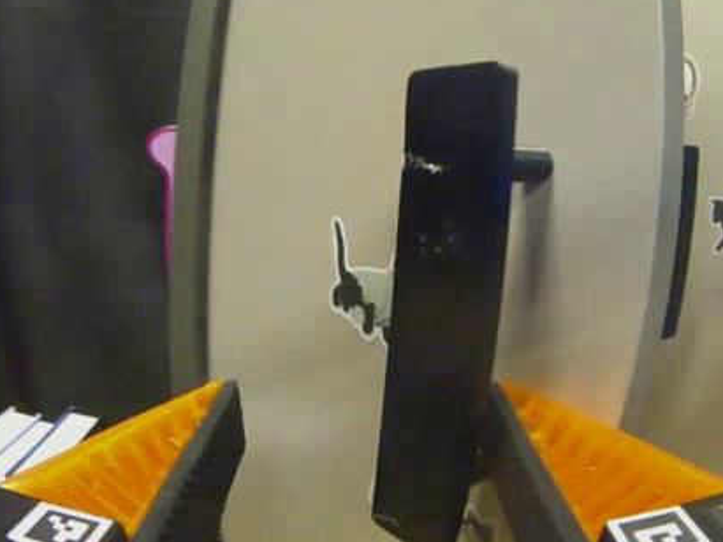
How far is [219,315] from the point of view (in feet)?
0.98

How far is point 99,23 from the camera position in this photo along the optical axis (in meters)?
0.55

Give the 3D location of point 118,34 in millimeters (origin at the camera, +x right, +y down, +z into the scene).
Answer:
(-290, -299, 559)

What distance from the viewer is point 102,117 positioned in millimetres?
589

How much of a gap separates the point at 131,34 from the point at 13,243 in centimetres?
32.6

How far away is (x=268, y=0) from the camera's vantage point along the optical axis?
0.790 ft

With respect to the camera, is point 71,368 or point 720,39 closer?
point 720,39

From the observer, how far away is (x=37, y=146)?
576 millimetres

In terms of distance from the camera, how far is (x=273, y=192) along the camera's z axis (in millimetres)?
248

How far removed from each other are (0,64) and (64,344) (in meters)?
0.40

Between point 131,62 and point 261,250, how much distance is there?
0.46 meters

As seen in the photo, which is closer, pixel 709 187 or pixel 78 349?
pixel 709 187

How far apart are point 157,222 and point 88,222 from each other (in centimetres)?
8.6

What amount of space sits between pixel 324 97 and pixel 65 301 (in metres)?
0.57

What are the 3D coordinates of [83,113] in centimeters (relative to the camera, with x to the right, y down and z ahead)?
(-33.1, -19.4, 58.1)

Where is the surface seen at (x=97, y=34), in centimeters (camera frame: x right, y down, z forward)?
(-31.6, -29.7, 55.3)

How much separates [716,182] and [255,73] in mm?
324

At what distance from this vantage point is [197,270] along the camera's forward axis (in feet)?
0.99

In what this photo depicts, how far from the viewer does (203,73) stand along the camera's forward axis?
0.27 metres

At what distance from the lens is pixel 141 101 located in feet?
1.95
